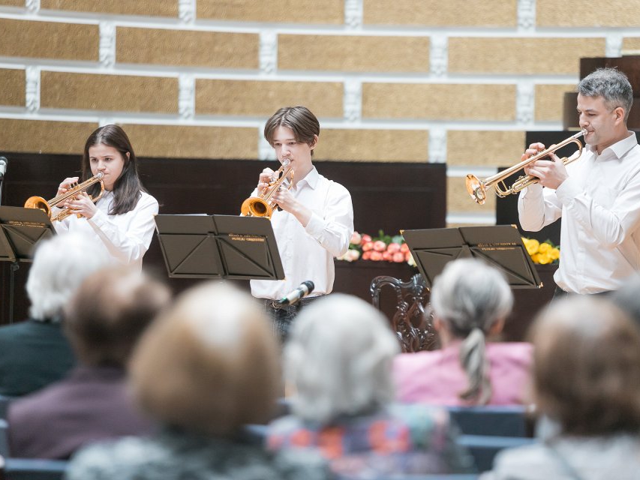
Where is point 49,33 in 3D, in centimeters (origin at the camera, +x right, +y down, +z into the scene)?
(-200, -153, 1432)

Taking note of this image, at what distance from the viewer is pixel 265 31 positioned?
15018 millimetres

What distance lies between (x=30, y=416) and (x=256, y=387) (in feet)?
3.45

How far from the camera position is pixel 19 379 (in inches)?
202

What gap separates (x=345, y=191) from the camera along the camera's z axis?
949cm

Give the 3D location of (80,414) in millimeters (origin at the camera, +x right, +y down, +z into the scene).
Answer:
(-508, 370, 4100)

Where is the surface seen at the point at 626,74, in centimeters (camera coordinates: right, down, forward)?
(208, -112, 1311)

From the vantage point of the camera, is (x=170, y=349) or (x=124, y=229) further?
(x=124, y=229)

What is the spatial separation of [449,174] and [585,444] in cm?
1169

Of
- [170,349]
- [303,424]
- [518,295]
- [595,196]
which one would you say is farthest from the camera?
[518,295]

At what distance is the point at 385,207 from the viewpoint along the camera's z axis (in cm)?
1337

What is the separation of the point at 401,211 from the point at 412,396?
8.48 m

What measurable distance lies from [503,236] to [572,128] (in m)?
5.02

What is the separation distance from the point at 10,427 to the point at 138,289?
410 mm

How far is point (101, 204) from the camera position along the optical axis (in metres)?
9.99

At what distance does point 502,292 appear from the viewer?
4974mm

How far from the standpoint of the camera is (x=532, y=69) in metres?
15.0

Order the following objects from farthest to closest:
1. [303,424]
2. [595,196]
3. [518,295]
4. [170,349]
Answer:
1. [518,295]
2. [595,196]
3. [303,424]
4. [170,349]

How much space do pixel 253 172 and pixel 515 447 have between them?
9055mm

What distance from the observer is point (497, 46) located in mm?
15040

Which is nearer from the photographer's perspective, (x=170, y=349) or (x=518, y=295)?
(x=170, y=349)

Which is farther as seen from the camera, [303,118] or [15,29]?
[15,29]

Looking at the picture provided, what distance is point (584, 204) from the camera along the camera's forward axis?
28.0 ft
